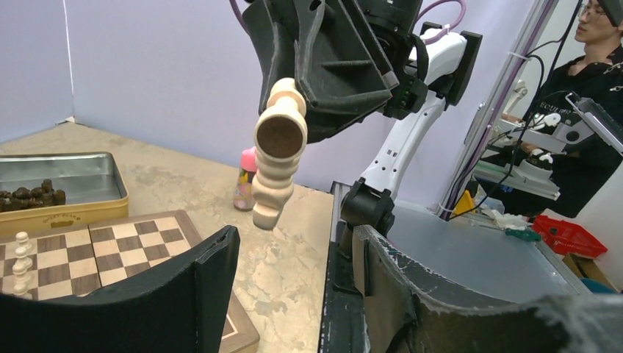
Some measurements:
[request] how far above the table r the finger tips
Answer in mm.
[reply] 288 mm
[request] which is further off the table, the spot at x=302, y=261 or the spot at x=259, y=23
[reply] the spot at x=259, y=23
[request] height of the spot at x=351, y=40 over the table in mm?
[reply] 371 mm
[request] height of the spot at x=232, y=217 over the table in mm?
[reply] 0 mm
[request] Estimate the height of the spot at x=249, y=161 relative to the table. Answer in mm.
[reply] 110 mm
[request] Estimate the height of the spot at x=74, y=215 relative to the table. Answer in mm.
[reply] 44 mm
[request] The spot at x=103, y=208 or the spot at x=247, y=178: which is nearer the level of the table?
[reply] the spot at x=103, y=208
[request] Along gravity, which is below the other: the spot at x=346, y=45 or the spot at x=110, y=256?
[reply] the spot at x=110, y=256
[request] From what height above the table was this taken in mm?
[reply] 376 mm
